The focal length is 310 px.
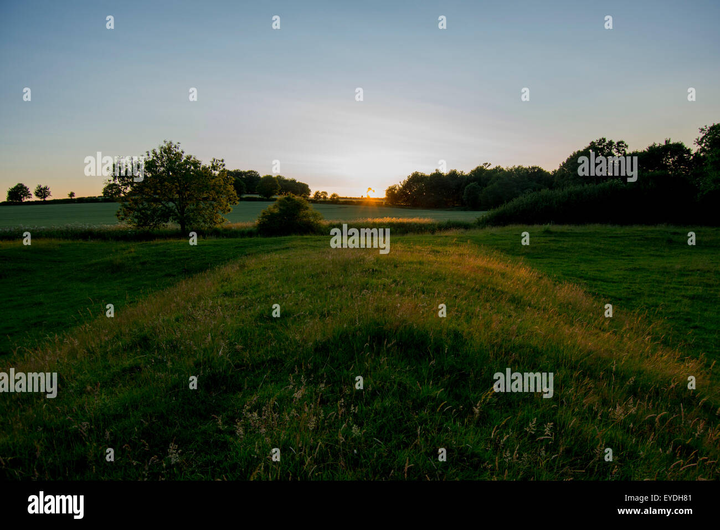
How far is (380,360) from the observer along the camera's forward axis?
4945 millimetres

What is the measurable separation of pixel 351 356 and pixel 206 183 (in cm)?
4335

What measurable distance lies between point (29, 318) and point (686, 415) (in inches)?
804

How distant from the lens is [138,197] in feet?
128

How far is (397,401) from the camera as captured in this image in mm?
4086

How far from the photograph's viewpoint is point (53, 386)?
491cm

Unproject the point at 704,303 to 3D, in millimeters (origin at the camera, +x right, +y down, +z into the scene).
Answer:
(14106, 1575, 12727)

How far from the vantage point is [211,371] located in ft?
15.6

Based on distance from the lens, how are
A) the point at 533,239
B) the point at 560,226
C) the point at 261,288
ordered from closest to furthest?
the point at 261,288
the point at 533,239
the point at 560,226

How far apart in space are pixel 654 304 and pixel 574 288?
2885 mm

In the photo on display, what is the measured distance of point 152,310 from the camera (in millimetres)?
9484

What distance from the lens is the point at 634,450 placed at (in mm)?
3607

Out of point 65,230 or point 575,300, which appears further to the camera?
point 65,230

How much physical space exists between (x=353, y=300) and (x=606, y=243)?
30.2 meters

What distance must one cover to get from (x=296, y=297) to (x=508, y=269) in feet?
36.4

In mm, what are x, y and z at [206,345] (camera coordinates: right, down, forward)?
(-2750, 1437, 5586)

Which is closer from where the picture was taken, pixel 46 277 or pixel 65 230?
pixel 46 277

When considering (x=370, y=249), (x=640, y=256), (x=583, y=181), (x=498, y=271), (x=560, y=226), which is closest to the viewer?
(x=498, y=271)

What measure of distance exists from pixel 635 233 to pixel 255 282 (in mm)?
37852

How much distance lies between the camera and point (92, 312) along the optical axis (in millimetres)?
13148

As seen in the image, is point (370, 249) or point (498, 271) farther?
point (370, 249)

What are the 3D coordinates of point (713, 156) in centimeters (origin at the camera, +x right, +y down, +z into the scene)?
(4711, -1450, 4144)

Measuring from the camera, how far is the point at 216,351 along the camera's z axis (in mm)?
5324
